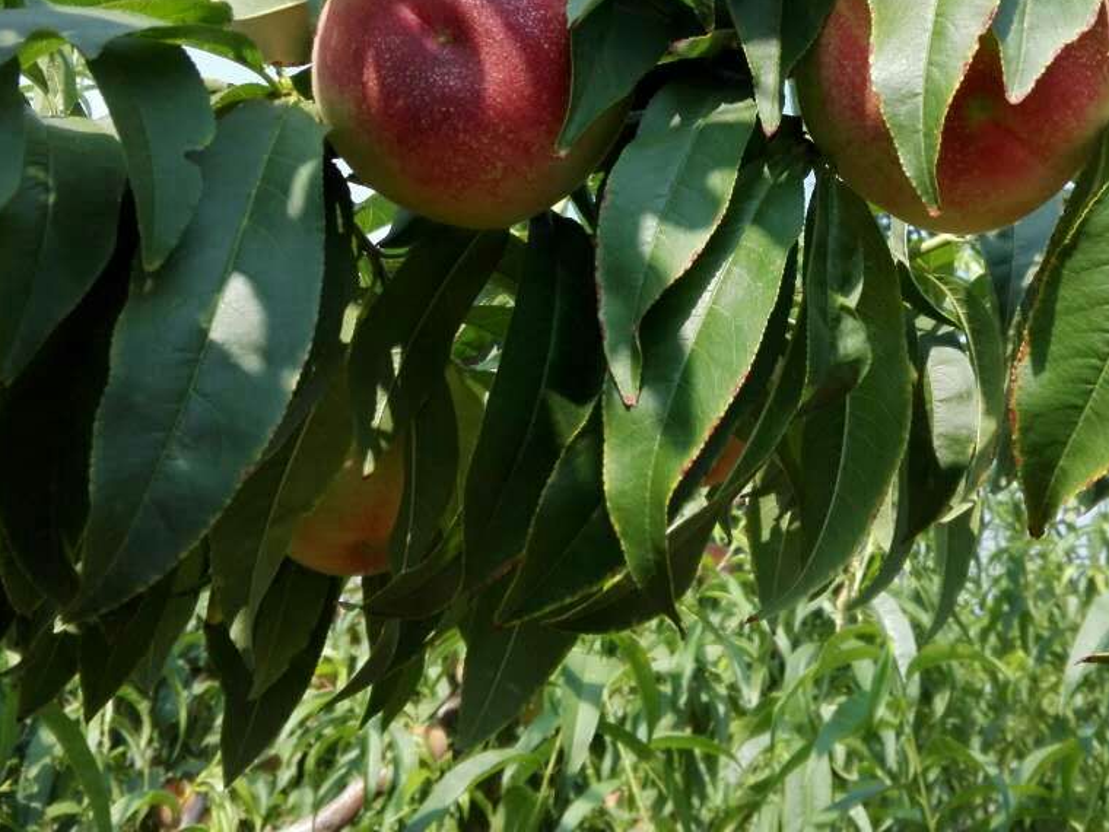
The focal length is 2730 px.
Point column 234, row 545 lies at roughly 69.5 centimetres from the camera.
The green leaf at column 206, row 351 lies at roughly 56.6 centimetres from the camera.
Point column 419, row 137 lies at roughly 63.7 centimetres from the camera.
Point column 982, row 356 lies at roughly 71.3 centimetres from the camera.
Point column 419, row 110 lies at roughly 63.8 centimetres from the camera.
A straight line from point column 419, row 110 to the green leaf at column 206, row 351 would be 9.6 centimetres long.
